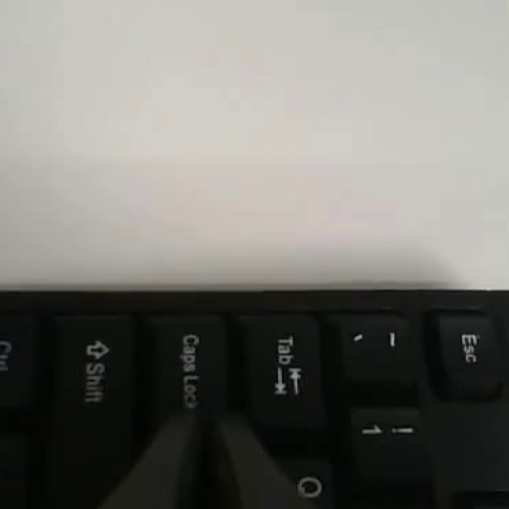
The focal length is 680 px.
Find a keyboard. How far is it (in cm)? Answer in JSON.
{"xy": [385, 428], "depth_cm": 13.2}
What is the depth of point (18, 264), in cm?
16.1
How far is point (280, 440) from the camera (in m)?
0.131
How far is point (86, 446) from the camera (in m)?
0.128
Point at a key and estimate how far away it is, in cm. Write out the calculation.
Location: (90, 429)
Endpoints: (52, 415), (132, 417)
Apparent size = √((132 − 52)² + (417 − 415)²) = 80 px
Real size ≈ 1.5 cm
Distance from the camera = focal length × real size ÷ apparent size = 680 × 1.5 ÷ 80 = 12.8 cm
